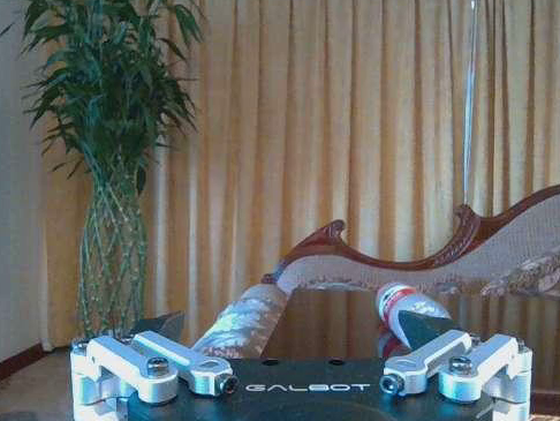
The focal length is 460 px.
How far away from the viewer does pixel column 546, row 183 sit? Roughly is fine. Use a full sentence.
The distance between the lens and pixel column 546, row 183 is 2.4 meters.

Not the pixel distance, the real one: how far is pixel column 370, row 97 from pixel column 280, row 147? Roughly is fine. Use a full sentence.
The Euclidean distance from pixel column 370, row 97 to pixel column 280, row 147 measures 0.6 meters.

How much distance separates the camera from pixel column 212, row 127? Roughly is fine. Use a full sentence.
From the lens, pixel column 212, row 127 is about 2.7 meters away.

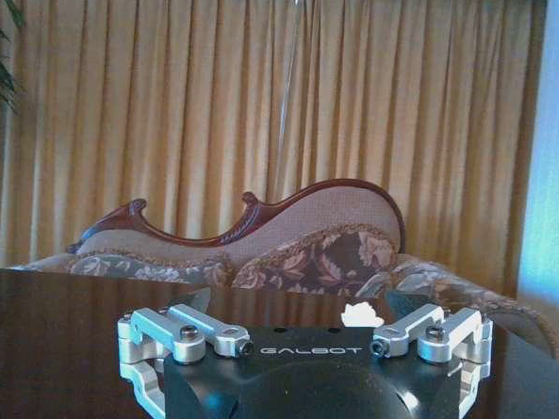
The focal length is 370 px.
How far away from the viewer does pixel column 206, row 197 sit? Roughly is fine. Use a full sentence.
The distance between the lens and pixel column 206, row 197 is 2.4 meters.

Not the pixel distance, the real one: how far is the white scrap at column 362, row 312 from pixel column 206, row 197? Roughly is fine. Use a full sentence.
The Euclidean distance from the white scrap at column 362, row 312 to pixel column 206, row 197 measures 2.0 meters.

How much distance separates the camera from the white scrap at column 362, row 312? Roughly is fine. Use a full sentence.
From the lens, the white scrap at column 362, row 312 is about 0.5 meters away.

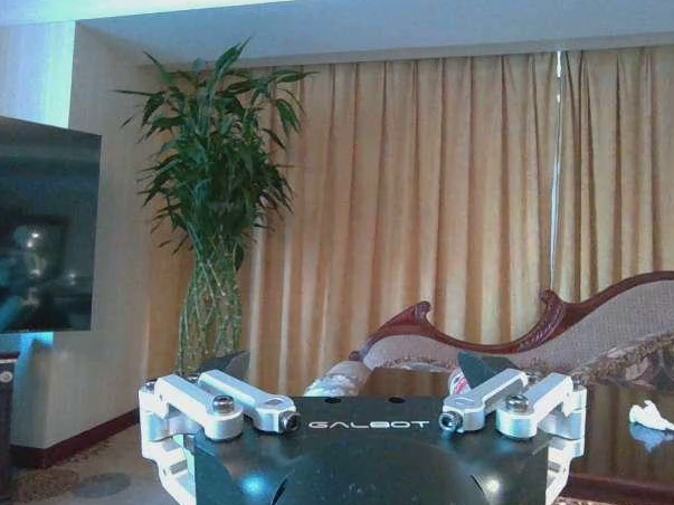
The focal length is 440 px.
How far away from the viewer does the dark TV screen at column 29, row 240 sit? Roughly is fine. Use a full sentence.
The distance between the lens and the dark TV screen at column 29, row 240 is 1.9 meters.

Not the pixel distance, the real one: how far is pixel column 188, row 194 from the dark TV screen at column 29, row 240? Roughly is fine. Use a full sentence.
The Euclidean distance from pixel column 188, row 194 to the dark TV screen at column 29, row 240 measures 0.7 meters.

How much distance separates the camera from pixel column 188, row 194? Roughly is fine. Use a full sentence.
From the lens, pixel column 188, row 194 is about 2.0 meters away.

